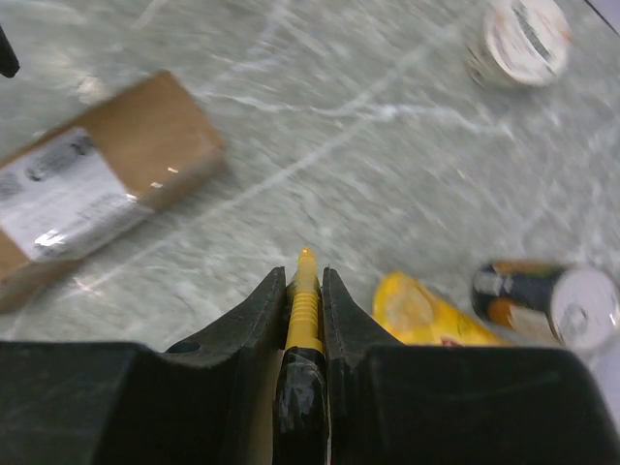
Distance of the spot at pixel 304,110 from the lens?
37.2 centimeters
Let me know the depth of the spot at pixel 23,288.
28.3 centimeters
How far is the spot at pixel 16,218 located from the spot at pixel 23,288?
6.7 centimeters
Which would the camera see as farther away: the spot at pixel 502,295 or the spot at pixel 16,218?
The spot at pixel 502,295
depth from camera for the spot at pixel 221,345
7.6 centimeters
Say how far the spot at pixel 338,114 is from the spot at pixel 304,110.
3.4 centimeters
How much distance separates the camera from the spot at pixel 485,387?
3.2 centimeters
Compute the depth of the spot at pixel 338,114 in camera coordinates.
38.0 centimeters
